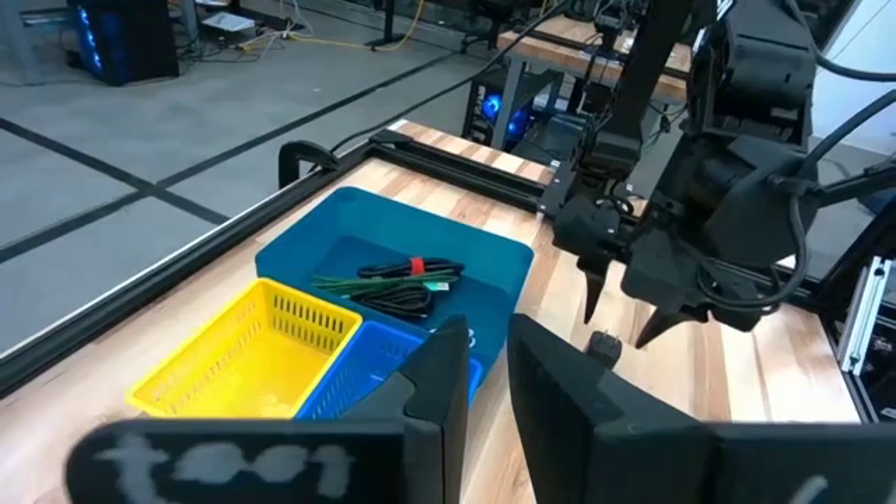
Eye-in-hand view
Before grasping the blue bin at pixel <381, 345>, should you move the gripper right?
nope

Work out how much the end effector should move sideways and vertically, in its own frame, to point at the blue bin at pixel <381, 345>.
The sideways and vertical offset from the gripper's axis to the blue bin at pixel <381, 345> is 0.074 m to the left and 0.160 m down.

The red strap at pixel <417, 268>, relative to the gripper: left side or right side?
Going by the photo, left.

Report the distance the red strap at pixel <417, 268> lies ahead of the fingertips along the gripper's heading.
The red strap at pixel <417, 268> is 0.394 m ahead.

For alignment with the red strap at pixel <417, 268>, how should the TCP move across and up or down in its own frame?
The in-plane displacement from the gripper axis to the red strap at pixel <417, 268> amounts to 0.050 m to the left and 0.136 m down.

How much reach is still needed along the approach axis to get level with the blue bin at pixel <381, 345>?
0.262 m in the pointing direction.

